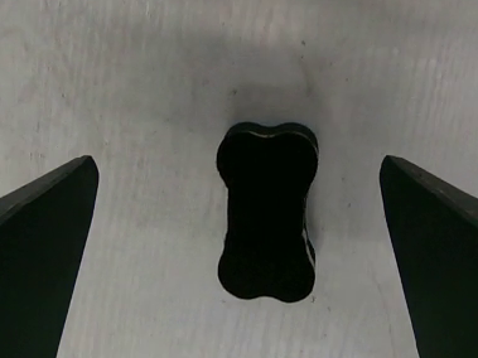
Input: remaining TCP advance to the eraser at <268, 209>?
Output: About 1.2 cm.
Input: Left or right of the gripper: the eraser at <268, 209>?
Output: Right.
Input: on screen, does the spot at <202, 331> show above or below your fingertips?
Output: Below.
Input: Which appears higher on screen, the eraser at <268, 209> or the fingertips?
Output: The fingertips.
